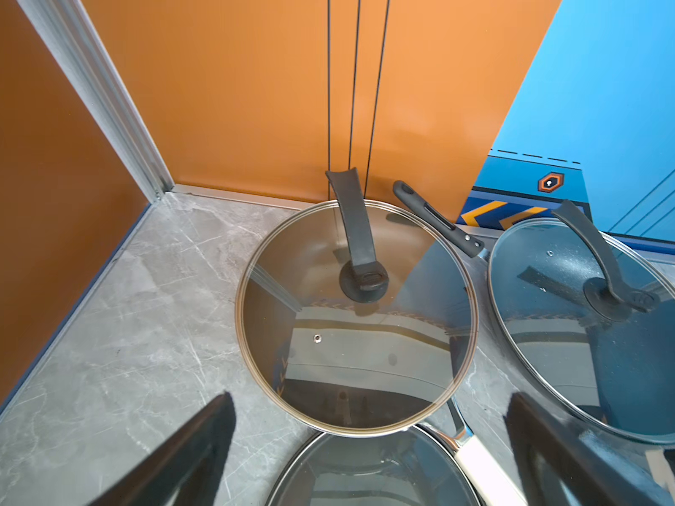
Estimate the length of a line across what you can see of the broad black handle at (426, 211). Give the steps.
True span: about 16.6 cm
Opposite edges: (393, 185), (479, 252)
Apparent span = sqrt((479 - 393)^2 + (252 - 185)^2) = 109 px
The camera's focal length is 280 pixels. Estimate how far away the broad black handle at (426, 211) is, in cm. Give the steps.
Depth = focal length * true span / apparent span = 280 * 16.6 / 109 = 42.6 cm
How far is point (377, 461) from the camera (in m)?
0.340
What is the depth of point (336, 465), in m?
0.331
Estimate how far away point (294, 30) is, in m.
0.374
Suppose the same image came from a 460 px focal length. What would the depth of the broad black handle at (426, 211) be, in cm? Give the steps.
Depth = focal length * true span / apparent span = 460 * 16.6 / 109 = 70.1 cm
